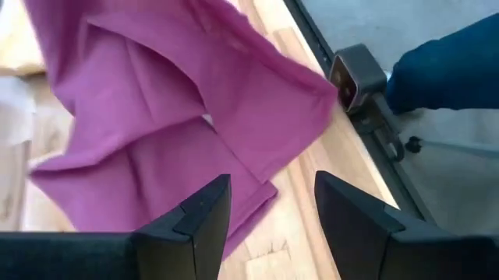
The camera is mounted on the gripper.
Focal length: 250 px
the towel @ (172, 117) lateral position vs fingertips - left 9.2 cm
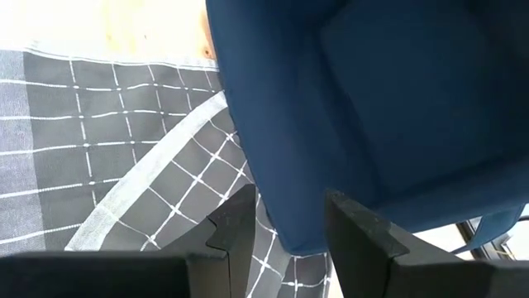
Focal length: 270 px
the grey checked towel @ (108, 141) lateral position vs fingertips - left 15.1 cm
